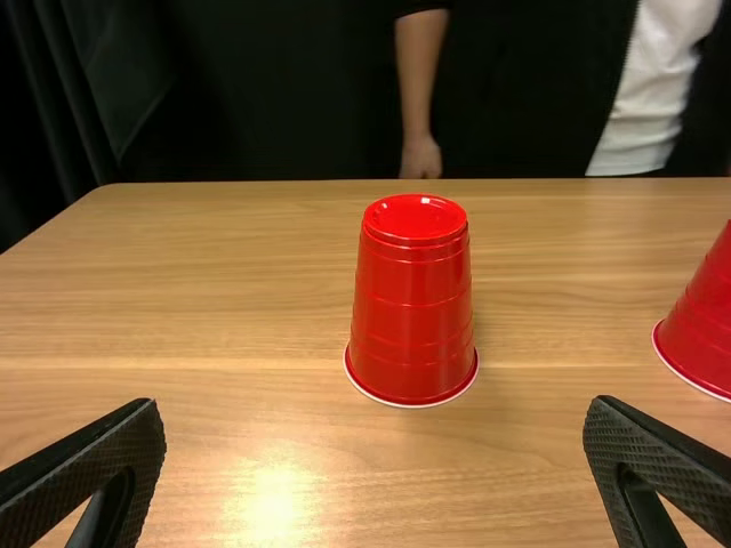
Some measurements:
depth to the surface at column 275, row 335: 347 mm.
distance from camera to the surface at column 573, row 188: 571 mm.
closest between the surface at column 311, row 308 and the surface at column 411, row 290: The surface at column 411, row 290.
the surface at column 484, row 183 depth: 593 mm.
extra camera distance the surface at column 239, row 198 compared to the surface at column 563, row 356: 251 mm.
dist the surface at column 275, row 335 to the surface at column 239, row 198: 281 mm.
